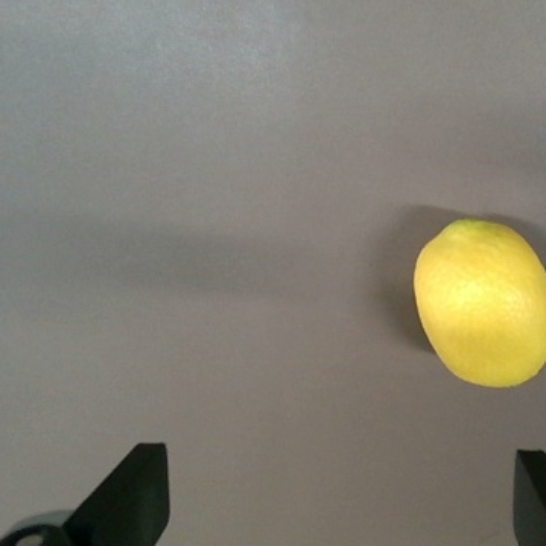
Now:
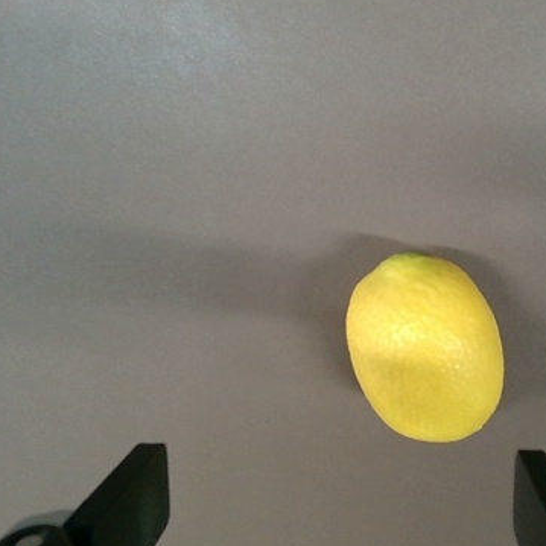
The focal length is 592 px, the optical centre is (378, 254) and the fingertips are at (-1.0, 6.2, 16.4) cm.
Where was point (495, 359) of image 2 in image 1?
out of view
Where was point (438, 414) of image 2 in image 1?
[502, 360]
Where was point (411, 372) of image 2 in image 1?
[478, 321]
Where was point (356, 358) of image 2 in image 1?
[426, 311]
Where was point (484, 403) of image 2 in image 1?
[541, 349]
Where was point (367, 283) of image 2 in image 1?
[433, 246]
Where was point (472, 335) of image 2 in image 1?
[530, 287]
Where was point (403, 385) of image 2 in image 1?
[471, 334]
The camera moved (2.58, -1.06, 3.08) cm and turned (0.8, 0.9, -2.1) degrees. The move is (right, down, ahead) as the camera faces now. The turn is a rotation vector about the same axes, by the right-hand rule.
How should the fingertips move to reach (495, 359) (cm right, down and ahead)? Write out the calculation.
Same point in image 1: out of view, so can't triangulate
Depth ≈ 23.7 cm
Right of the camera = (x - centre x) × depth / focal length = (495 - 378) × 23.7 / 592 = 4.7 cm
Down from the camera = (y - centre y) × depth / focal length = (359 - 254) × 23.7 / 592 = 4.2 cm
From the fingertips = (right, down, depth) - fingertips = (4.7, 4.2, 23.7) - (-1.0, 6.2, 16.4) = (5.7, -2.0, 7.3) cm
Is that point where the fingertips would close? no
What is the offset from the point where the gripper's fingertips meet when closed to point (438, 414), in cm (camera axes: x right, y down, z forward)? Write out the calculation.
Same point in image 1: (502, 360)
Lens distortion: small
Corrected for the turn = (502, 360) rotated by (-0.8, -0.9, 2.1) degrees = (489, 373)
Shift in x = 489 - 438 = 51 px
Pixels from centre = 489 - 378 = 111 px
Depth = (focal length × move right - pixels from centre × move ahead) / shift = (592 × 2.58 - 111 × 3.08) / 51 = (1527.36 - 341.88) / 51 = 1185.48 / 51 = 23.2 cm
Right of the camera = (x - centre x) × depth / focal length = (438 - 378) × 23.2 / 592 = 2.4 cm
Down from the camera = (y - centre y) × depth / focal length = (414 - 254) × 23.2 / 592 = 6.3 cm
From the fingertips = (right, down, depth) - fingertips = (2.4, 6.3, 23.2) - (-1.0, 6.2, 16.4) = (3.4, 0.1, 6.8) cm
Is that point where the fingertips would close? no
